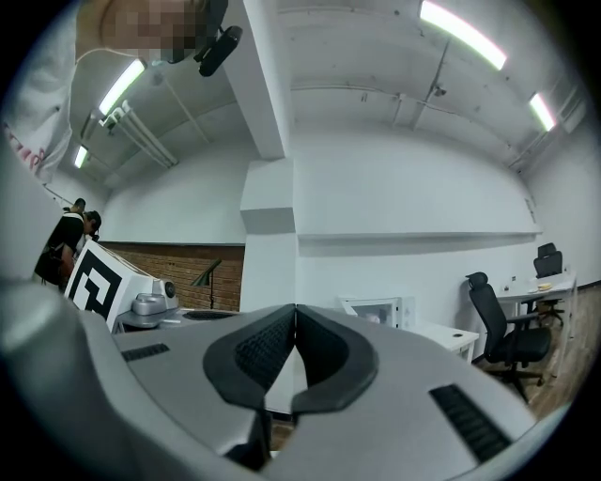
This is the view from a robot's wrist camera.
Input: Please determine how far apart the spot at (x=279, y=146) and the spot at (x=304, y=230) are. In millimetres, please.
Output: 731mm
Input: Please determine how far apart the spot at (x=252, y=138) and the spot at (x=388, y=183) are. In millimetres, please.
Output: 1774mm
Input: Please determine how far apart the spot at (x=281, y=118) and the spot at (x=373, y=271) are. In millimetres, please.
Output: 1481mm
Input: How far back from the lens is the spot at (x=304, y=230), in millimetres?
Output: 1102mm
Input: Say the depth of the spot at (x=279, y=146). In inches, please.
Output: 41.2in
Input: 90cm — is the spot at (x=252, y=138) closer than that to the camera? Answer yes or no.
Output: no
